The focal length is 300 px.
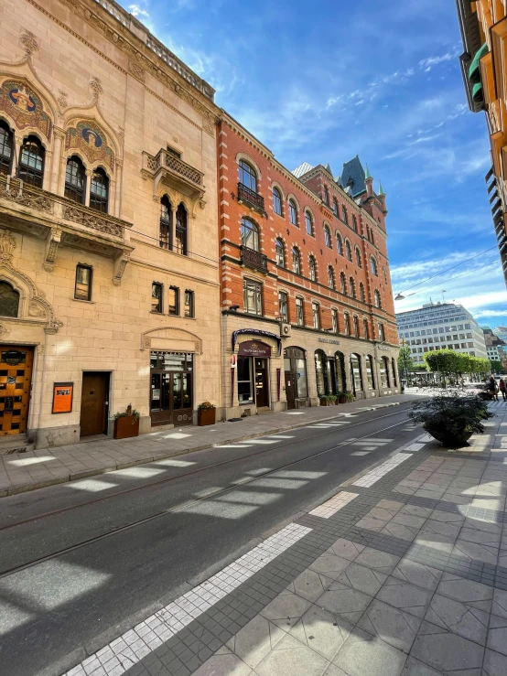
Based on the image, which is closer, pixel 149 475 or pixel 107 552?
pixel 107 552

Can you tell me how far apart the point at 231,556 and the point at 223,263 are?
52.9 ft

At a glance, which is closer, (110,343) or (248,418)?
(110,343)

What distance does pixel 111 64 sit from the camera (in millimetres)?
14742

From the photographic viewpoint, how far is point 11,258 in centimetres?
1061

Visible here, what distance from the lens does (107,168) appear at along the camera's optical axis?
13.7 metres

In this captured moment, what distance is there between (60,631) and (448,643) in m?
3.38

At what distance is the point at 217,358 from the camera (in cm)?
1708

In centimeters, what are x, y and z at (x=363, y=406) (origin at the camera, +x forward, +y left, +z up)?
(2306, -847, -527)

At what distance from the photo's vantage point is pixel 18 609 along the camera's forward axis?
3119mm

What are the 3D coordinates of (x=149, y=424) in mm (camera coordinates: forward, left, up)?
(13352, 4620, -3867)

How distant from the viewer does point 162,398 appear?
14414 millimetres

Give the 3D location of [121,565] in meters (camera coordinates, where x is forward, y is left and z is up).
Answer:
(3.81, 1.68, -2.90)

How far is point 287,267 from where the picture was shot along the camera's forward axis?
23.8 meters

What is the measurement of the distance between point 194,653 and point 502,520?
4.57 m

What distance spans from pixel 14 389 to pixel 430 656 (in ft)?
42.1

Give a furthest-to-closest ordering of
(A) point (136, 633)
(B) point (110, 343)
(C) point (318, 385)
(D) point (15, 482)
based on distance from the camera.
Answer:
1. (C) point (318, 385)
2. (B) point (110, 343)
3. (D) point (15, 482)
4. (A) point (136, 633)

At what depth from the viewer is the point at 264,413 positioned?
62.3ft

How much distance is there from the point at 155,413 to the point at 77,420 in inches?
134

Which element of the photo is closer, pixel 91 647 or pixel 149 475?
pixel 91 647

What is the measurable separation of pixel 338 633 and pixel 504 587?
1902 mm

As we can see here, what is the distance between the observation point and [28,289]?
10812 millimetres

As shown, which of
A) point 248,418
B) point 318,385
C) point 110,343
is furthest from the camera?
point 318,385
